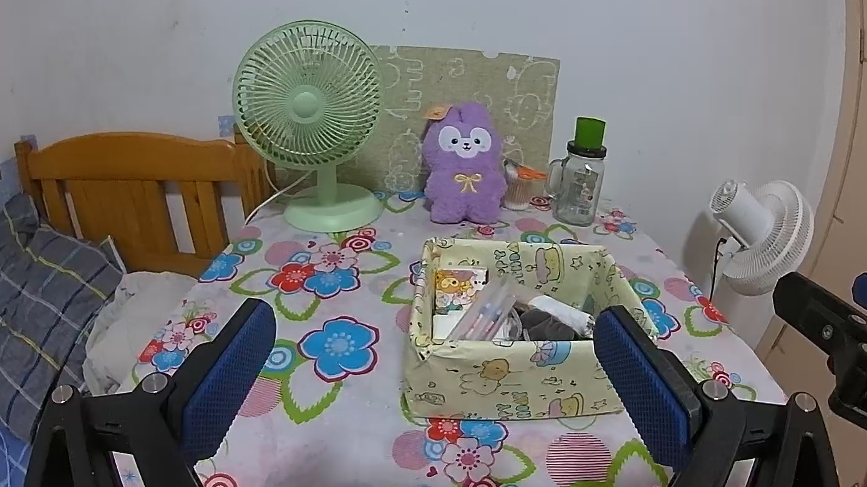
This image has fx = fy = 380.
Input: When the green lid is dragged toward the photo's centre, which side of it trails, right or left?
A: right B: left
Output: A
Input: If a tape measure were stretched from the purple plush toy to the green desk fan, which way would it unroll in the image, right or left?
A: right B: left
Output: B
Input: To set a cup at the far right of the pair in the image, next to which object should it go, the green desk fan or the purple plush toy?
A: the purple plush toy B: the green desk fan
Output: A
